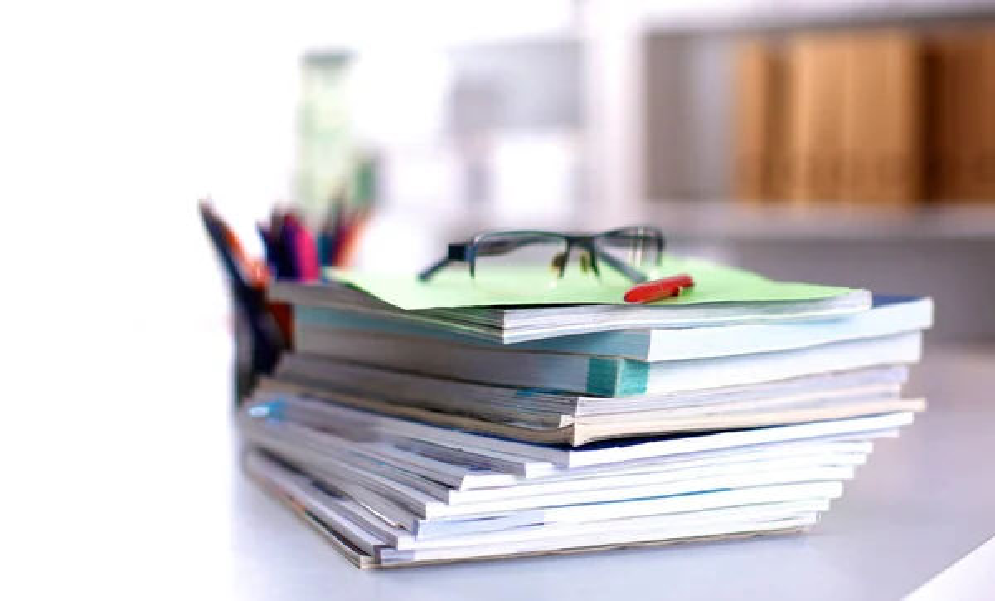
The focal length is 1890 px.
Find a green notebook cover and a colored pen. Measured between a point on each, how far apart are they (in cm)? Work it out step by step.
Green notebook cover: pixel (576, 286), depth ≈ 103.9 cm
Colored pen: pixel (659, 289), depth ≈ 94.3 cm
Offset across the image ≈ 3.7 cm
Depth offset = 103.9 − 94.3 = 9.6 cm
Distance = √(offset across the image² + depth offset²) = √(3.7² + 9.6²) = 10.3 cm
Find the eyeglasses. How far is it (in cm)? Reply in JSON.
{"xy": [556, 256], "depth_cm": 110.2}
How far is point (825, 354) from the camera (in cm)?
99.3
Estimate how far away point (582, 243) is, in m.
1.07
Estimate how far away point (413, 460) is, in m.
0.92
